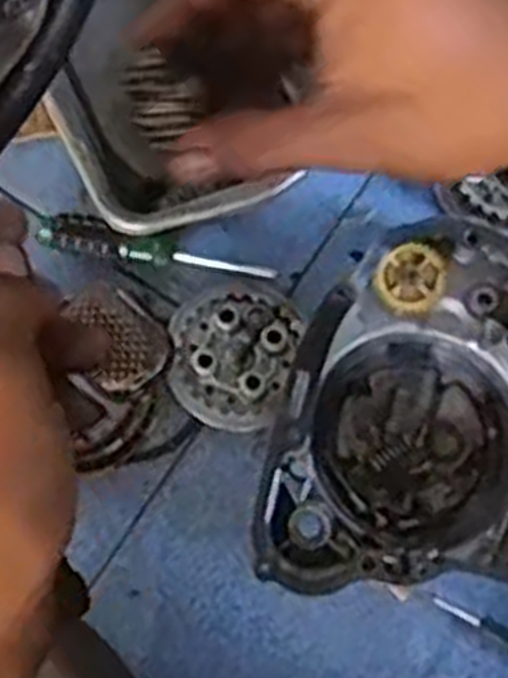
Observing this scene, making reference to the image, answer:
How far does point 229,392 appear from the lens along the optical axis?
0.754 m

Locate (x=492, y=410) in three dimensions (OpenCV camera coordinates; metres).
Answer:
(0.167, 0.048, 0.745)

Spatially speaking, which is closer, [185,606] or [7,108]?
[7,108]

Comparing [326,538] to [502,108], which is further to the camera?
[326,538]

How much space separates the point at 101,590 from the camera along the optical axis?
0.718m

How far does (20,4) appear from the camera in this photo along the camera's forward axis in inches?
18.35

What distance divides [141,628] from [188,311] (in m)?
0.225

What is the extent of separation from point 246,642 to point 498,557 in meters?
0.177

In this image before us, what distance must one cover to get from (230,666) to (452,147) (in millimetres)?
501

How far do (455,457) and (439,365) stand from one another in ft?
0.210

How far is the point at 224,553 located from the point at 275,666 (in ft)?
0.261

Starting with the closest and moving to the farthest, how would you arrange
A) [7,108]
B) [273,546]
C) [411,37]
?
[411,37] → [7,108] → [273,546]

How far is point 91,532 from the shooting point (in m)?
0.730

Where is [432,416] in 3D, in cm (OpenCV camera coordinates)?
(12.6, 5.3, 74.7)

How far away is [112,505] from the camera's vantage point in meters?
0.739

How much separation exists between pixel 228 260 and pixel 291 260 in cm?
4.9

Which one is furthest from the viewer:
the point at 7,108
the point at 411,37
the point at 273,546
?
the point at 273,546

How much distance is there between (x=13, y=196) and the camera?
0.800 meters

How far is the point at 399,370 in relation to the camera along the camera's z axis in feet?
2.444

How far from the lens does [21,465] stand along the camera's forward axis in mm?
235

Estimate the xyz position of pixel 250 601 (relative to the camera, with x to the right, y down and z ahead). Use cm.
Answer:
(-0.4, 17.8, 73.0)

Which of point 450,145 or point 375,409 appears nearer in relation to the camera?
point 450,145

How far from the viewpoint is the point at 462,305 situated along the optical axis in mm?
715
